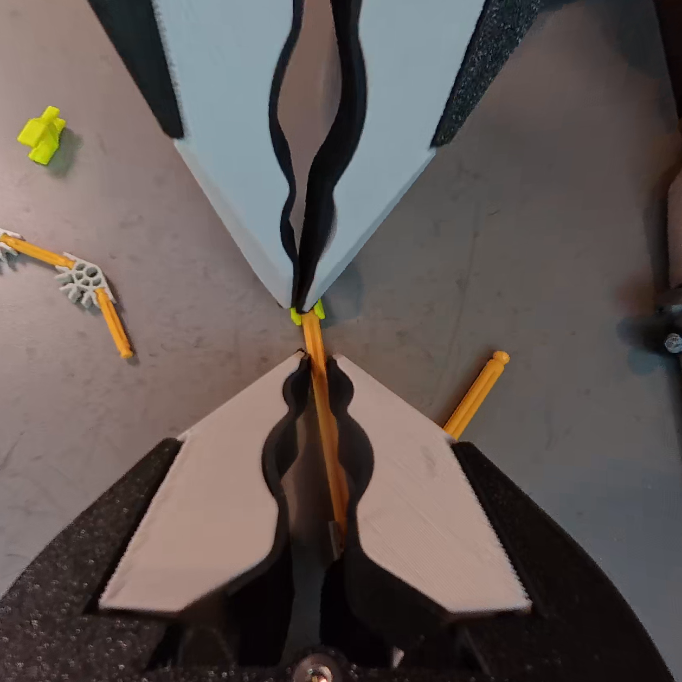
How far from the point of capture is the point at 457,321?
0.173m

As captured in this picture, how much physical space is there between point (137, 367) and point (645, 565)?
18.9 cm

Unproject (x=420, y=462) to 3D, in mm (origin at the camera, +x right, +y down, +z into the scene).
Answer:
(16, 26, 89)

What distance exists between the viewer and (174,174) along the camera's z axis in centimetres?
17.7

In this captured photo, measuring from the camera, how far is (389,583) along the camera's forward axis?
64mm

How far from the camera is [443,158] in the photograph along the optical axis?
204mm

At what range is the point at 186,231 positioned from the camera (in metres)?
0.168

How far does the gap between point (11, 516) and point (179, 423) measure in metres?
0.055

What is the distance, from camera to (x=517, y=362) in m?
0.171

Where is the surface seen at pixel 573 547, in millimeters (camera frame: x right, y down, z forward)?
(39, 35, 70)

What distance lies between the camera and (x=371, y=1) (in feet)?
0.293

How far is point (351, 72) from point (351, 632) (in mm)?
148

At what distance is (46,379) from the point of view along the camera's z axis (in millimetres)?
138

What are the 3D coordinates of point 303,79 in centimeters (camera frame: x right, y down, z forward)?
(-1.7, -10.9, 20.5)

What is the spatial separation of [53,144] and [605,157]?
0.762 ft

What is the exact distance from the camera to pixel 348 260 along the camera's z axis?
0.139 metres
